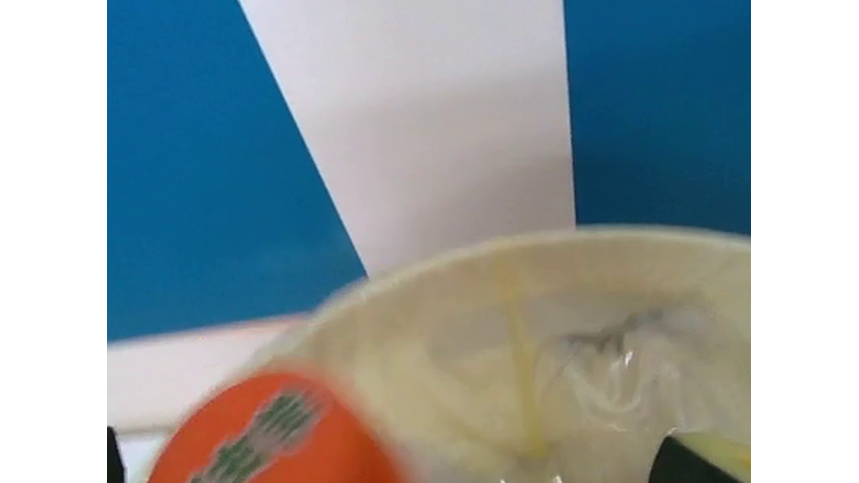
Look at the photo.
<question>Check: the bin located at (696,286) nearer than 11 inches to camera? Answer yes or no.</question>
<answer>yes</answer>
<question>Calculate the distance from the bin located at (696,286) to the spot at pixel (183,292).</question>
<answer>roughly 11.8 inches</answer>
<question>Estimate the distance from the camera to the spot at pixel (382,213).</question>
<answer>roughly 13.2 inches</answer>
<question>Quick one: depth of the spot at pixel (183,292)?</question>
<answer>roughly 14.9 inches</answer>
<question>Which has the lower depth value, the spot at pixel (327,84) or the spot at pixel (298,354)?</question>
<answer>the spot at pixel (298,354)</answer>
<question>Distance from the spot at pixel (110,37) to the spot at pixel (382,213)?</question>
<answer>roughly 6.1 inches</answer>
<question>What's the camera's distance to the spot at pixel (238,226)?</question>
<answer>roughly 13.2 inches</answer>
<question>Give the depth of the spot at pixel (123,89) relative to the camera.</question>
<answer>roughly 10.4 inches</answer>
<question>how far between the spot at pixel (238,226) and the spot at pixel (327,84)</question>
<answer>roughly 4.3 inches</answer>
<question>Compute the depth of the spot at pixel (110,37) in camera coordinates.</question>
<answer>roughly 9.6 inches</answer>
